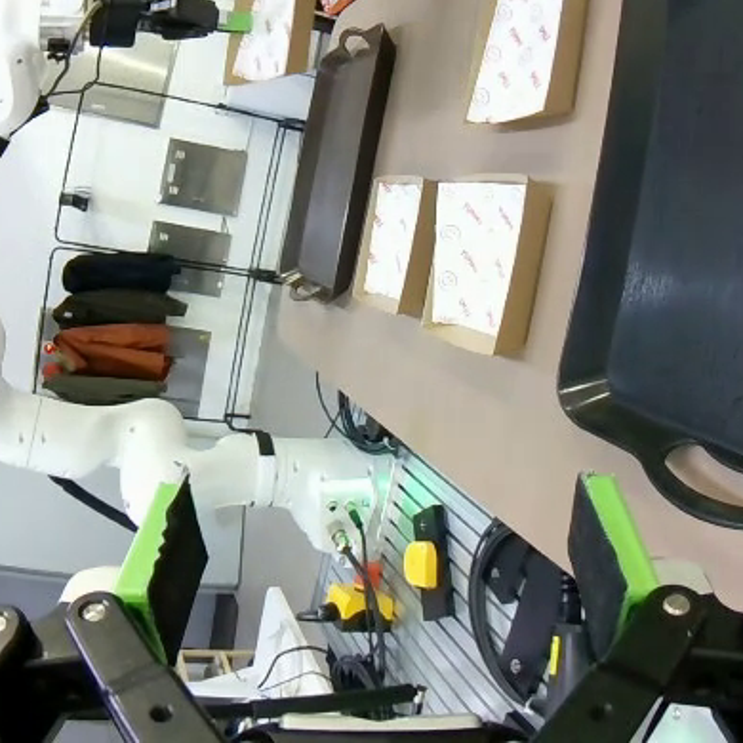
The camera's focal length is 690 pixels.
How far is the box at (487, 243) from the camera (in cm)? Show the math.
Real size ≈ 15.0 cm
Edge pixels: (472, 352), (497, 176)
Apparent size = sqrt((497 - 472)^2 + (352 - 176)^2) = 178 px
Depth = focal length * real size / apparent size = 690 * 15.0 / 178 = 58.1 cm
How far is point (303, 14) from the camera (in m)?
0.63
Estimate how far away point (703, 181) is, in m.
0.38
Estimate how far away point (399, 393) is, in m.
0.73
